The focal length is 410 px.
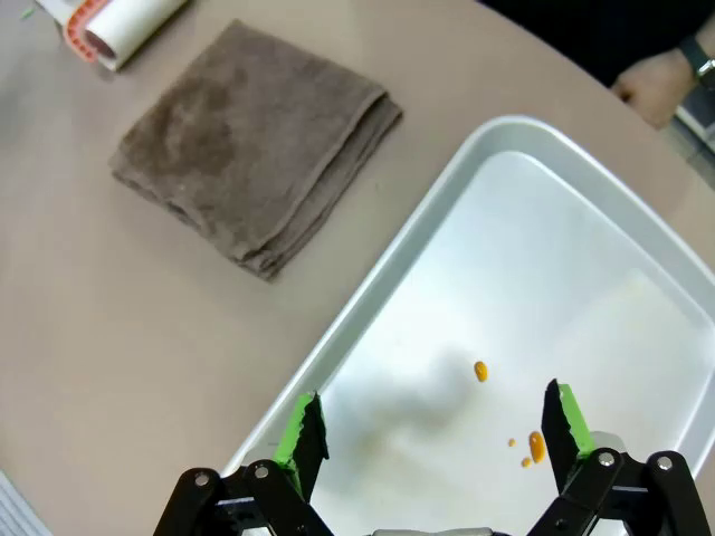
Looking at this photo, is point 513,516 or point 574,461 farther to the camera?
point 513,516

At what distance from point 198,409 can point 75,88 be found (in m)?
0.309

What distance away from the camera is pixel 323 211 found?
0.843 ft

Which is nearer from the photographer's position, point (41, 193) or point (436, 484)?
point (436, 484)

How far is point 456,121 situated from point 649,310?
200 mm

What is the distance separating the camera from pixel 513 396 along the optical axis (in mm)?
236

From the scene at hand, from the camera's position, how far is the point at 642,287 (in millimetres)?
246

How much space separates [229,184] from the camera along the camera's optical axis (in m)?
0.252

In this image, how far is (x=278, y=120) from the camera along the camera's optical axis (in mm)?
261

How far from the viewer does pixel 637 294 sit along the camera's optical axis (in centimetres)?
24.5

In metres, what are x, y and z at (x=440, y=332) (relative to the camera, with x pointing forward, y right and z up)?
(0.244, 0.055, -0.032)

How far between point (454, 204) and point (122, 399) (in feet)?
0.850

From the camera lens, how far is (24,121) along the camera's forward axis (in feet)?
0.935

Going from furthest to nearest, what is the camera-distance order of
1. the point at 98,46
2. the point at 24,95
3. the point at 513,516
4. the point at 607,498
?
the point at 24,95
the point at 98,46
the point at 513,516
the point at 607,498

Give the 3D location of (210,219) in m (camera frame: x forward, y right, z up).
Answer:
(0.244, -0.088, 0.038)

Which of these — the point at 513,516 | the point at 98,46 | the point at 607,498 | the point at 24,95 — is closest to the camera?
the point at 607,498

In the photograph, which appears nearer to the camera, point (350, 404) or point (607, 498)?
point (607, 498)

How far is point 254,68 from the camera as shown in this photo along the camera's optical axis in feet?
0.876

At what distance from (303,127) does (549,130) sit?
0.542ft

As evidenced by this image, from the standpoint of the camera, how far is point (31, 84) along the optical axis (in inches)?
11.55

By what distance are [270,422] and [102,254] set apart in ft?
0.571

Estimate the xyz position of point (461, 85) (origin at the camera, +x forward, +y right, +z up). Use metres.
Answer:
(0.274, 0.083, 0.146)

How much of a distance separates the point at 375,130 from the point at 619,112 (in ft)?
0.701
